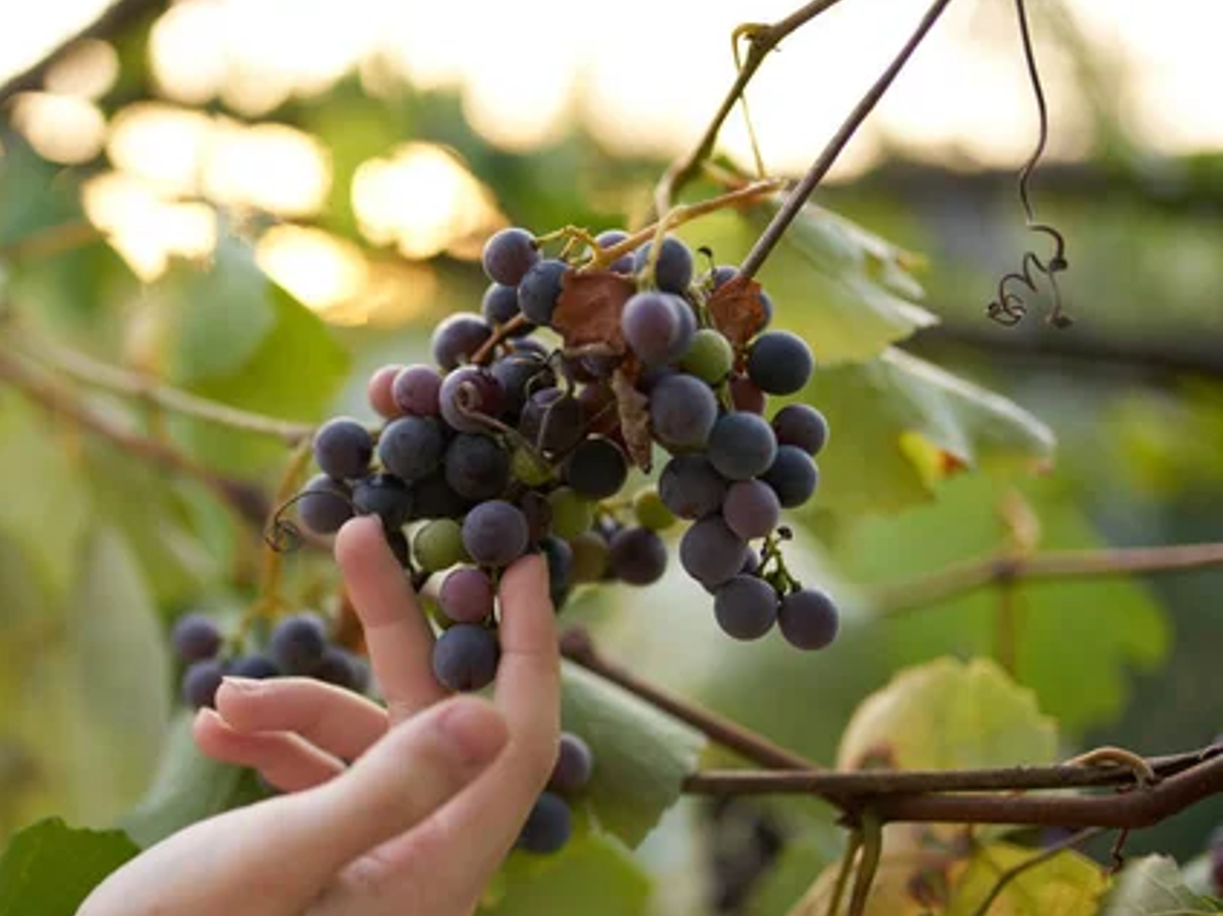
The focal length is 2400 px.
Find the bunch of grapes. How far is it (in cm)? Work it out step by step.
Location: (585, 443)
Edges: (307, 484), (822, 420)
Size in pixels = √((822 − 307)² + (484 − 420)²) = 519 px
Actual size ≈ 13.2 cm
Depth = focal length × actual size / size in pixels = 2400 × 13.2 / 519 = 61.0 cm
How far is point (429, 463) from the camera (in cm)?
61.7
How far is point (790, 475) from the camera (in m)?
0.608
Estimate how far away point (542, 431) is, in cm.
60.0
